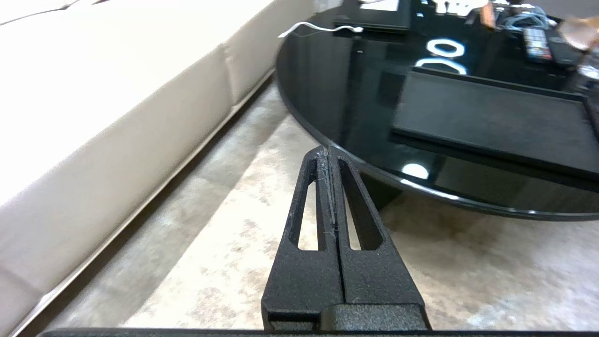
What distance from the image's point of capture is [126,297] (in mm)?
814

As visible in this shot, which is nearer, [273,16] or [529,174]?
[529,174]

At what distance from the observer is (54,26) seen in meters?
1.033

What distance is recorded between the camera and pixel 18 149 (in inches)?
23.98

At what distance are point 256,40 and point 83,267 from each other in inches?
36.56

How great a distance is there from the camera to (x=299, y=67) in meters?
0.756

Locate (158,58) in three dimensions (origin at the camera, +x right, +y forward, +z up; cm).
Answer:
(-40.2, 86.1, 33.5)

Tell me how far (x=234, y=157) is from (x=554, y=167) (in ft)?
3.153

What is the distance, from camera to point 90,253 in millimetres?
743

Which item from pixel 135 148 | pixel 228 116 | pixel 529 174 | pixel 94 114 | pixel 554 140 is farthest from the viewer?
pixel 228 116

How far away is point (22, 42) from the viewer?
952mm

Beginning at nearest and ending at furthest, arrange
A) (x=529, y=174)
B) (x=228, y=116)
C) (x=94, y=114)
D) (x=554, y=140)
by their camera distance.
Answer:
(x=529, y=174), (x=554, y=140), (x=94, y=114), (x=228, y=116)

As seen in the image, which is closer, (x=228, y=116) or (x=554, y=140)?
(x=554, y=140)

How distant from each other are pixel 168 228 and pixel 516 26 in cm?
124.6

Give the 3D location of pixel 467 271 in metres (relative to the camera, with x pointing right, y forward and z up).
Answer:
(0.469, 0.850, -0.268)

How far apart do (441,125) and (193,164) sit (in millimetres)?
892

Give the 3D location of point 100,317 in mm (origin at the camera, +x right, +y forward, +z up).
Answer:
(-512, 779, -363)

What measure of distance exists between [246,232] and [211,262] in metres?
0.137

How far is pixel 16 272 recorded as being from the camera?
594 mm

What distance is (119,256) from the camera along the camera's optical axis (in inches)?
35.27

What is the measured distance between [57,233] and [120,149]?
8.69 inches

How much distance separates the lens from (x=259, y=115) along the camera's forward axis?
1352 mm

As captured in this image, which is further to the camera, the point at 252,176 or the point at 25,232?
the point at 252,176
